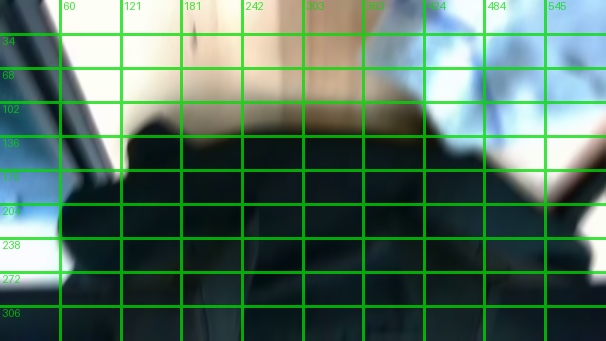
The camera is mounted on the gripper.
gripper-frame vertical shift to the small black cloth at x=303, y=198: 0.3 inches up
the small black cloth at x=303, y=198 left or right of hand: left
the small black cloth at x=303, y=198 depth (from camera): 4.3 inches
